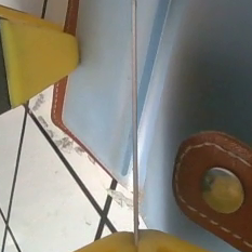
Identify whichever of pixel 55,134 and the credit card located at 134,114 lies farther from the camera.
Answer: The farther one is pixel 55,134.
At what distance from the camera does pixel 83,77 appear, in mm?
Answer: The camera is 188 mm from pixel 83,77.
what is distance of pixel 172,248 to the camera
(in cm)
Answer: The camera is 8.3 cm from pixel 172,248.
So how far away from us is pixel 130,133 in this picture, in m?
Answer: Its depth is about 0.161 m.
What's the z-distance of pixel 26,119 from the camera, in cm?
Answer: 27.2 cm, roughly.
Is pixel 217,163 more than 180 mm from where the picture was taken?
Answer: No.
